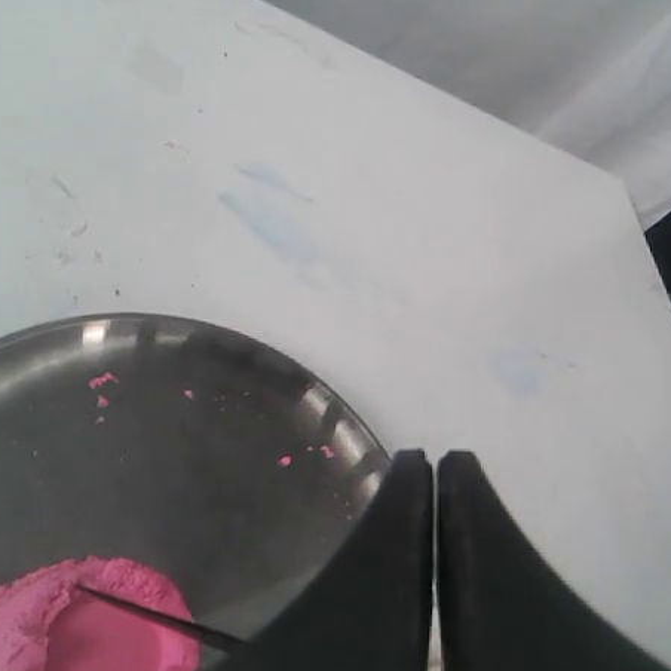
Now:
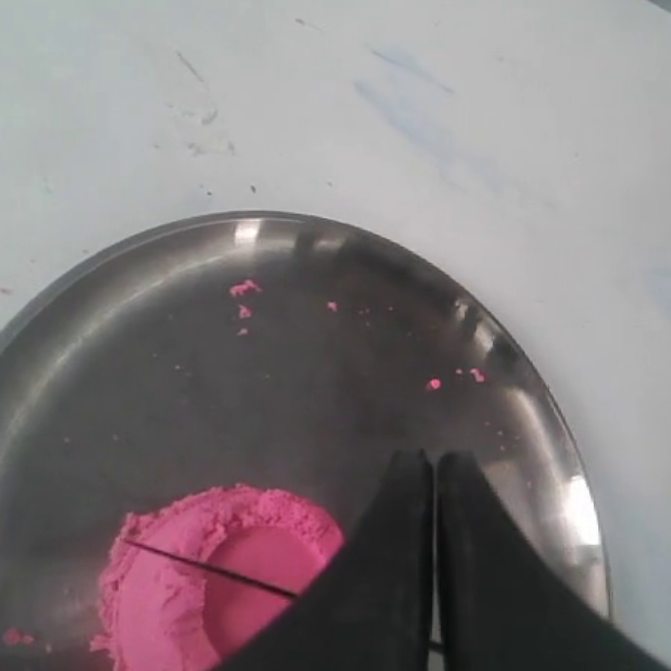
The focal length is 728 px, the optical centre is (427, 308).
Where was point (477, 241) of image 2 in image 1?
[331, 332]
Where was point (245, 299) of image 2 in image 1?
[104, 390]
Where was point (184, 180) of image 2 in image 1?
[51, 286]
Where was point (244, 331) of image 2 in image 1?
[101, 419]
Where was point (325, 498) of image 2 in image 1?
[174, 568]
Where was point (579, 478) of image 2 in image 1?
hidden
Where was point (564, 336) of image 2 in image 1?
[412, 415]
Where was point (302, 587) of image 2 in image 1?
[139, 643]
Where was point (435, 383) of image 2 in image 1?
[286, 460]
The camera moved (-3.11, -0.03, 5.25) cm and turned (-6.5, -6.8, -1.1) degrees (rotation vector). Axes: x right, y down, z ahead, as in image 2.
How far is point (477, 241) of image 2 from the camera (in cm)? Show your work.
Same point in image 1: (331, 332)
Lens distortion: small
With the camera's turn undone = (331, 332) rotated by (6.5, 6.8, 1.1) degrees = (418, 248)
Parallax in x = 418 − 477 = -59 px
Pixels from centre = 418 − 427 = -9 px
Depth = (focal length × move right − pixels from centre × move ahead) / parallax = (728 × (-3.11) − (-9) × 5.25) / (-59) = (-2264.08 − (-47.25)) / (-59) = -2216.83 / (-59) = 37.6 cm
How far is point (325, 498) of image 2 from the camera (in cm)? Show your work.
Same point in image 1: (174, 568)
Lens distortion: small
With the camera's turn undone = (174, 568) rotated by (6.5, 6.8, 1.1) degrees = (270, 468)
Parallax in x = 270 − 325 = -55 px
Pixels from centre = 270 − 427 = -157 px
Depth = (focal length × move right − pixels from centre × move ahead) / parallax = (728 × (-3.11) − (-157) × 5.25) / (-55) = (-2264.08 − (-824.25)) / (-55) = -1439.83 / (-55) = 26.2 cm
